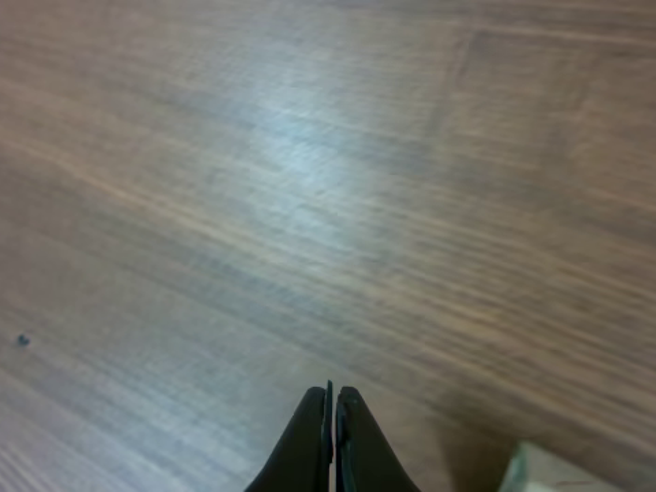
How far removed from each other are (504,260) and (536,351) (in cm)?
2.8

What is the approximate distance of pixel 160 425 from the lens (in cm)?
17.3

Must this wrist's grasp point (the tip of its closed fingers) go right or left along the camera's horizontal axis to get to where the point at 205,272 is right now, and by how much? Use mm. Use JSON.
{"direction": "left", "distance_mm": 48}

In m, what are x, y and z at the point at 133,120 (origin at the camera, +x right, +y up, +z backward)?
(-0.085, 0.055, -0.194)

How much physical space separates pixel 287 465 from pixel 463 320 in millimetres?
88

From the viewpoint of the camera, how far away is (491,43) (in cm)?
14.1

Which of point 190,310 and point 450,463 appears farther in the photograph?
point 190,310

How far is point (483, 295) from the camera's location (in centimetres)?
13.4

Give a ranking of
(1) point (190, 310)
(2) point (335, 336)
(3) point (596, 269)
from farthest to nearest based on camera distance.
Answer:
1. (1) point (190, 310)
2. (2) point (335, 336)
3. (3) point (596, 269)

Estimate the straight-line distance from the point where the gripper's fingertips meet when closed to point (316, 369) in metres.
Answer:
0.058

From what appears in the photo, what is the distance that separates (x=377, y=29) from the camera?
156mm

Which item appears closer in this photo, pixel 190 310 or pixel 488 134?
pixel 488 134

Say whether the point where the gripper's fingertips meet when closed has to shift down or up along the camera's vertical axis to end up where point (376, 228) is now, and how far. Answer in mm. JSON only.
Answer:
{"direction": "up", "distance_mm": 40}

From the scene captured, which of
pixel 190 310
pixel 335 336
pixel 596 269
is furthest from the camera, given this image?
pixel 190 310

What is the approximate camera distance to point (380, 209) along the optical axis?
0.149 meters

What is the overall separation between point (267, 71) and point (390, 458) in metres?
0.149

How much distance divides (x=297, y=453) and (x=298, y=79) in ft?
0.449

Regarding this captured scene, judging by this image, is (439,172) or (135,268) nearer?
(439,172)

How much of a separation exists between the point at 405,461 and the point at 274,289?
7.1cm

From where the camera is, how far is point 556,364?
0.125m

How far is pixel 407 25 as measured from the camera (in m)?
0.152

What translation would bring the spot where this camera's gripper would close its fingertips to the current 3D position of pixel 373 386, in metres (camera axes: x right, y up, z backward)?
(0.014, -0.011, -0.049)

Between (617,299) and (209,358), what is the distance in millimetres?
136

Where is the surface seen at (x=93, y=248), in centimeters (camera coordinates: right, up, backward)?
(-10.3, -0.1, -19.5)

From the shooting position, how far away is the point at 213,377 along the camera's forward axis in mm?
166

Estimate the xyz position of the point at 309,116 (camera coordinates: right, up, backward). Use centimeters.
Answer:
(-0.7, 4.7, -16.2)

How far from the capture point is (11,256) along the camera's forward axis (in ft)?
0.705
